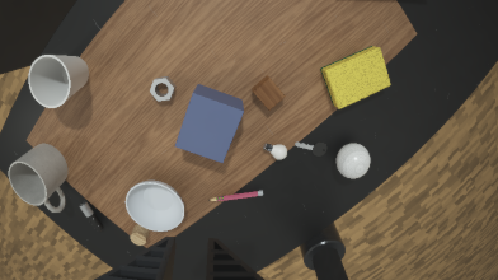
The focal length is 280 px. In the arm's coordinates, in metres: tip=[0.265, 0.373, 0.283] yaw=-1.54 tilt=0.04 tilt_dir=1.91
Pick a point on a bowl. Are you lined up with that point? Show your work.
Bowl: pixel (156, 205)
Spot straight below the gripper: (215, 106)
Gap right in the image ≈ -0.108 m
Gap up in the image ≈ -0.202 m
Image right, in the arm's axes = (cos(yaw), sin(yaw)) = (cos(-1.54), sin(-1.54)) = (0.031, -1.000)
Image up, in the arm's axes = (-sin(yaw), cos(yaw)) = (1.000, 0.031)
Move = gap right * image right + gap up * image up = -0.108 * (0.031, -1.000) + (-0.202) * (1.000, 0.031) = (-0.205, 0.102) m
Goal = tip + move = (0.265, 0.373) + (-0.205, 0.102) = (0.060, 0.475) m
Length of the move = sqrt((-0.205)^2 + 0.102^2) = 0.229 m
Lined up (within 0.02 m)? 0.229 >= 0.02, so no
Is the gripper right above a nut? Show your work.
Nut: pixel (157, 93)
Spot straight below the gripper: (215, 106)
Gap right in the image ≈ -0.087 m
Gap up in the image ≈ 0.003 m
Image right, in the arm's axes = (cos(yaw), sin(yaw)) = (cos(-1.54), sin(-1.54)) = (0.031, -1.000)
Image up, in the arm's axes = (-sin(yaw), cos(yaw)) = (1.000, 0.031)
Move = gap right * image right + gap up * image up = -0.087 * (0.031, -1.000) + 0.003 * (1.000, 0.031) = (0.000, 0.087) m
Goal = tip + move = (0.265, 0.373) + (0.000, 0.087) = (0.265, 0.460) m
Length of the move = sqrt(0.000^2 + 0.087^2) = 0.087 m
Lined up (within 0.02 m)? 0.087 >= 0.02, so no
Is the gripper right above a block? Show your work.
Block: pixel (268, 93)
Spot straight below the gripper: (215, 106)
Gap right in the image ≈ 0.071 m
Gap up in the image ≈ 0.010 m
Image right, in the arm's axes = (cos(yaw), sin(yaw)) = (cos(-1.54), sin(-1.54)) = (0.031, -1.000)
Image up, in the arm's axes = (-sin(yaw), cos(yaw)) = (1.000, 0.031)
Move = gap right * image right + gap up * image up = 0.071 * (0.031, -1.000) + 0.010 * (1.000, 0.031) = (0.012, -0.071) m
Goal = tip + move = (0.265, 0.373) + (0.012, -0.071) = (0.277, 0.302) m
Length of the move = sqrt(0.012^2 + (-0.071)^2) = 0.072 m
Lined up (within 0.02 m)? 0.072 >= 0.02, so no
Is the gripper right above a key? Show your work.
Key: pixel (314, 148)
Spot straight below the gripper: (215, 106)
Gap right in the image ≈ 0.157 m
Gap up in the image ≈ -0.080 m
Image right, in the arm's axes = (cos(yaw), sin(yaw)) = (cos(-1.54), sin(-1.54)) = (0.031, -1.000)
Image up, in the arm's axes = (-sin(yaw), cos(yaw)) = (1.000, 0.031)
Move = gap right * image right + gap up * image up = 0.157 * (0.031, -1.000) + (-0.080) * (1.000, 0.031) = (-0.075, -0.159) m
Goal = tip + move = (0.265, 0.373) + (-0.075, -0.159) = (0.190, 0.214) m
Length of the move = sqrt((-0.075)^2 + (-0.159)^2) = 0.176 m
Lined up (within 0.02 m)? 0.176 >= 0.02, so no
